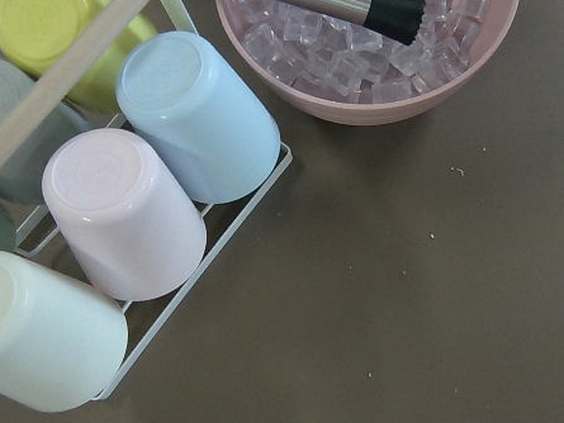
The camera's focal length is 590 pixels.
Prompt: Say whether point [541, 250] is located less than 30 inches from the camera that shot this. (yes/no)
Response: yes

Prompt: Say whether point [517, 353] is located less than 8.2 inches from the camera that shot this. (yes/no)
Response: no

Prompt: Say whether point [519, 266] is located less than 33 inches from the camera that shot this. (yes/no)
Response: yes

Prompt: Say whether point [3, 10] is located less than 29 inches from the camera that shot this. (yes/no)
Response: yes

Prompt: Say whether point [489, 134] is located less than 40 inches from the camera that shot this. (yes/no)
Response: yes

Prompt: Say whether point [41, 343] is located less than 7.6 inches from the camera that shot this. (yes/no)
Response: no

